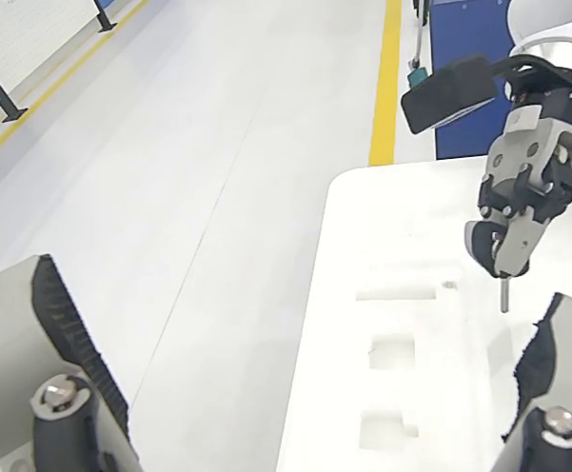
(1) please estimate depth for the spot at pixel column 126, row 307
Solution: Roughly 1.58 m.
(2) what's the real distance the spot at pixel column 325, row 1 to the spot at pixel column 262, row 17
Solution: It's about 0.45 m.
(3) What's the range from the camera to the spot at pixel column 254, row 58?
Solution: Its depth is about 2.82 m.
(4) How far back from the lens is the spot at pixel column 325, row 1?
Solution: The camera is 3.18 m from the spot at pixel column 325, row 1.
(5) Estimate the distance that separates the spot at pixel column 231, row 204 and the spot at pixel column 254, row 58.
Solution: That's roughly 1.35 m.
